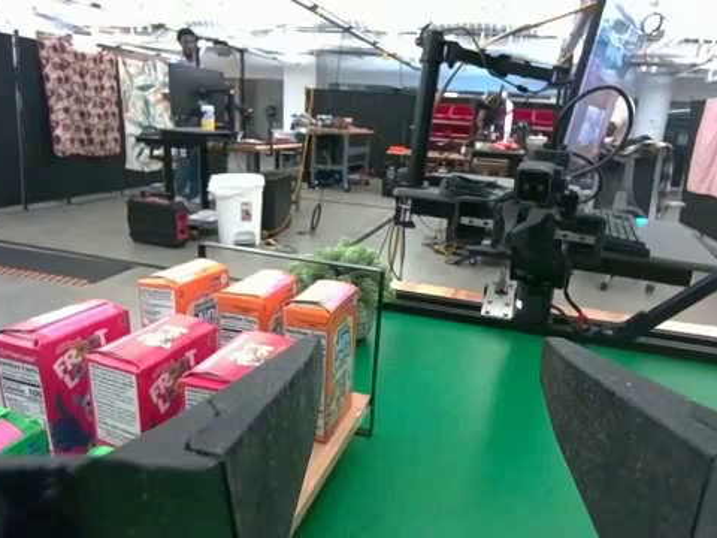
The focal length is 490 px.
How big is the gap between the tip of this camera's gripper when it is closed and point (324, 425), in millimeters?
321

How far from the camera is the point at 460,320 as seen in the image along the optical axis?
2.602 ft

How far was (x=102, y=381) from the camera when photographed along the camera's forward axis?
0.30m

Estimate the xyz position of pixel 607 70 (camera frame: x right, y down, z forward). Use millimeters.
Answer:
(606, -483, 1139)

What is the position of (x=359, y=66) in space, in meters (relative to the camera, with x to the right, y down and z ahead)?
(0.016, -2.375, 5.699)

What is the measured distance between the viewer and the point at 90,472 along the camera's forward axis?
37 millimetres

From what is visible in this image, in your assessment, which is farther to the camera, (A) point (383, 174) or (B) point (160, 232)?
(A) point (383, 174)

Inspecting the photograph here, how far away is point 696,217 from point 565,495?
20.718 feet

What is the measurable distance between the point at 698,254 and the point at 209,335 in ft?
3.80

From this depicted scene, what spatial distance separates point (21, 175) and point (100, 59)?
1.49 meters

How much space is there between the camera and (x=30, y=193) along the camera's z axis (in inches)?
195.87

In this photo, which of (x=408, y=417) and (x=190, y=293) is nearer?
(x=190, y=293)

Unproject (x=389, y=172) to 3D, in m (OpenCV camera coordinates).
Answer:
(0.393, -1.210, 6.093)

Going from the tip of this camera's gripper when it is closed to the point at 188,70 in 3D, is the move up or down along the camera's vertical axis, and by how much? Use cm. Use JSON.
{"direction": "up", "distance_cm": 163.0}

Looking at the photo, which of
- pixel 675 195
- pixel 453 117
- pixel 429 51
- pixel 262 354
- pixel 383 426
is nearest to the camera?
pixel 262 354

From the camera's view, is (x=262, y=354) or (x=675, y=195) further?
(x=675, y=195)

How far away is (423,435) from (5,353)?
363mm

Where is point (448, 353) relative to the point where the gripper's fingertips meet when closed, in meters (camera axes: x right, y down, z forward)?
(0.112, 0.100, 0.572)

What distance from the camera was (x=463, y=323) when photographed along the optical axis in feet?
2.57

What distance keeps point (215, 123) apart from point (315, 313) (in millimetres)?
4228

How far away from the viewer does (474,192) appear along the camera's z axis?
1.21 metres

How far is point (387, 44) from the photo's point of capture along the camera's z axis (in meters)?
5.56

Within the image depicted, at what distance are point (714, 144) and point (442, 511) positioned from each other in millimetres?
6218

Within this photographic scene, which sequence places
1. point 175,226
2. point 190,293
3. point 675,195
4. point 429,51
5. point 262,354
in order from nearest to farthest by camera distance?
point 262,354 < point 190,293 < point 429,51 < point 175,226 < point 675,195

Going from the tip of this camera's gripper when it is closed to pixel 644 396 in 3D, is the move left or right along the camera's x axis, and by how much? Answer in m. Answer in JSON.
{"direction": "right", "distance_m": 0.027}

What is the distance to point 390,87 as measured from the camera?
5.75 metres

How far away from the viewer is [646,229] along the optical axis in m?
1.32
